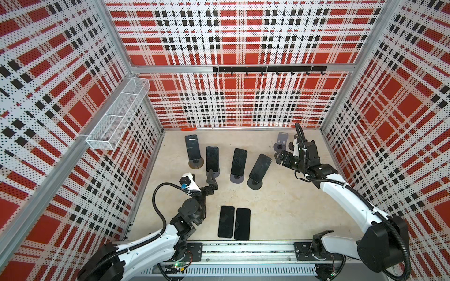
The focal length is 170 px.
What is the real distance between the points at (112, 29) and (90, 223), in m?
0.824
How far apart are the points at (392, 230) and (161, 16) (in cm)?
107.7
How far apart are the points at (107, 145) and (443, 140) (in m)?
1.137
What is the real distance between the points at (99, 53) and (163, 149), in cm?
59.5
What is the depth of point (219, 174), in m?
1.001
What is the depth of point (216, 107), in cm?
115.6
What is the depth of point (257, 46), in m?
0.842
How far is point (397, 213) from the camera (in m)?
0.712
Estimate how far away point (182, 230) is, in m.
0.599
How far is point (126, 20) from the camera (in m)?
0.759
